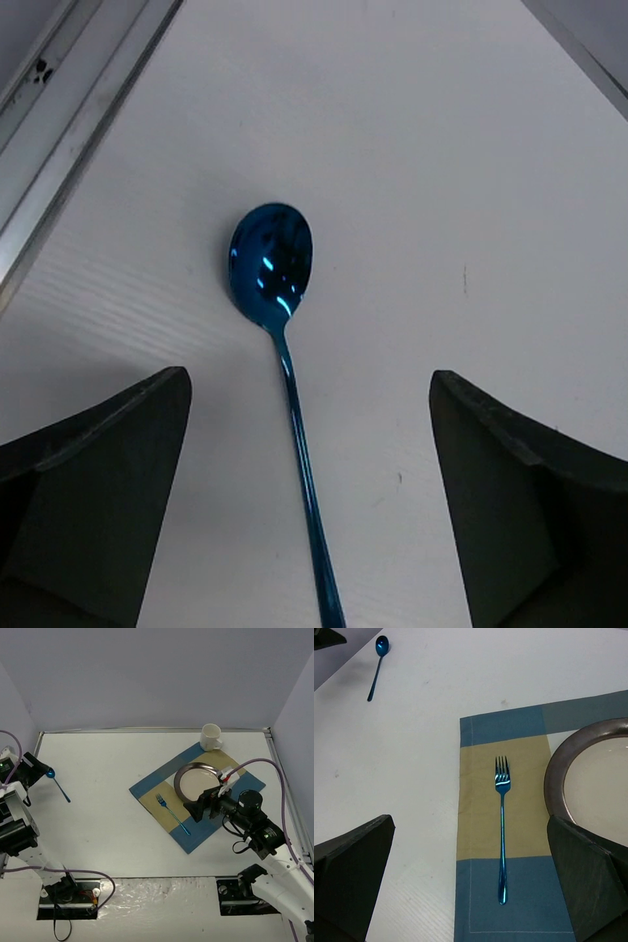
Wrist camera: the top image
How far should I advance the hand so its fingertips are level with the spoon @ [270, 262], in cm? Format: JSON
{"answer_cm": 7.2}
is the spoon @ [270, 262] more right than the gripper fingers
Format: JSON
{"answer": false}
